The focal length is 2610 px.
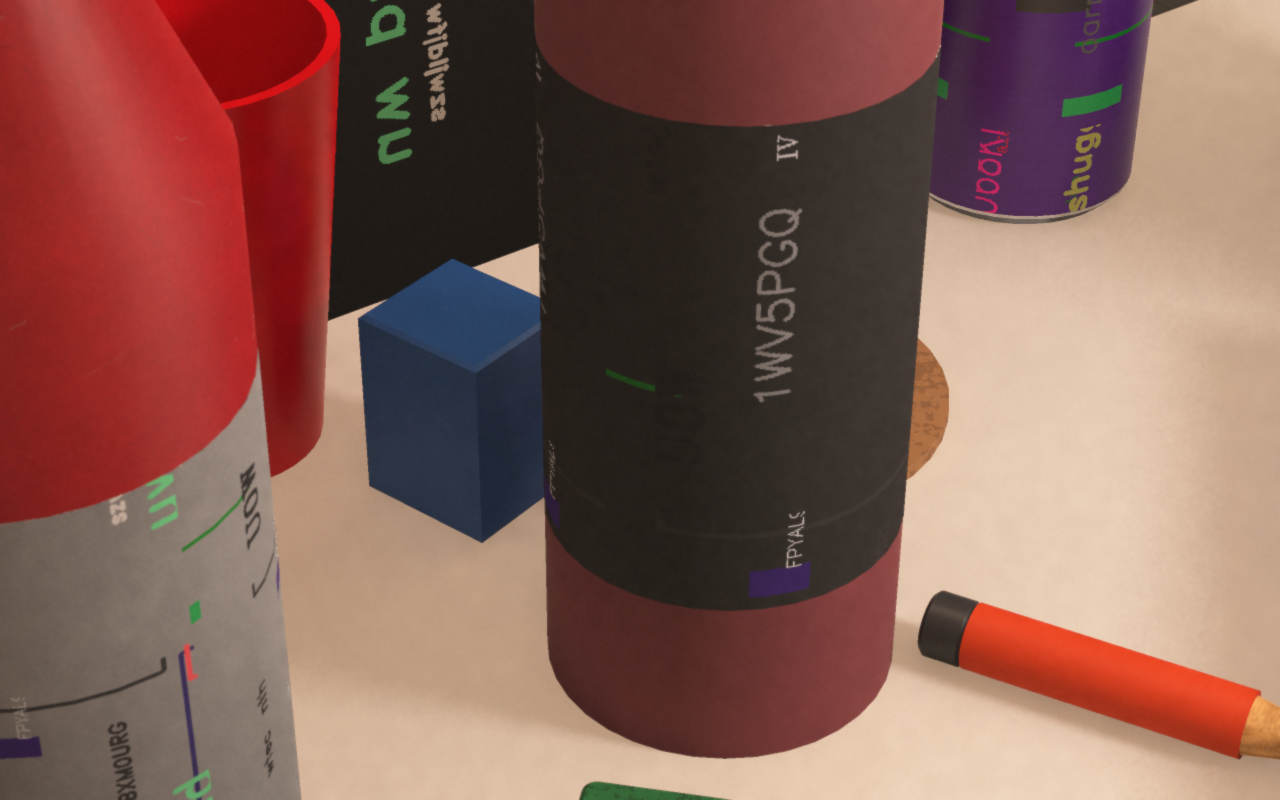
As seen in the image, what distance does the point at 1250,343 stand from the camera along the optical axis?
0.67m

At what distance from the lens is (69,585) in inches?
14.65

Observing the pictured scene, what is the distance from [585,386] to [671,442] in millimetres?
21

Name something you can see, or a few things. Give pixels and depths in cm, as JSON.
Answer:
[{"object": "block", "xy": [455, 398], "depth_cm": 58.2}]

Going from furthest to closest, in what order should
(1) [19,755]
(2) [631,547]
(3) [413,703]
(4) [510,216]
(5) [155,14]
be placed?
(4) [510,216]
(3) [413,703]
(2) [631,547]
(1) [19,755]
(5) [155,14]

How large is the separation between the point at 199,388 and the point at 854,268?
0.15 meters

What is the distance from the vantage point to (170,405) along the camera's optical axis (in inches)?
14.49

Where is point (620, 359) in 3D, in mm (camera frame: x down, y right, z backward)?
(-8, -4, -494)

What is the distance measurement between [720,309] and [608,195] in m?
0.03

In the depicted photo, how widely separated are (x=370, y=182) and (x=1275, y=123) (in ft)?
1.38

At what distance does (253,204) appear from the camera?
1.870 ft

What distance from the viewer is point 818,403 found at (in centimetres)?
49.5

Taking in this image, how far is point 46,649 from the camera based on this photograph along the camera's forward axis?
377 mm

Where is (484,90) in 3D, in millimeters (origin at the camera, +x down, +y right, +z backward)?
(-128, -64, -1076)

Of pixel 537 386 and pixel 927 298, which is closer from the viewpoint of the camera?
pixel 537 386

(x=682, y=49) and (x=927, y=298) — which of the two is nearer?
(x=682, y=49)

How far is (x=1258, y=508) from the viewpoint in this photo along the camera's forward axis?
61.4cm

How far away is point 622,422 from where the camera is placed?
50.2 centimetres
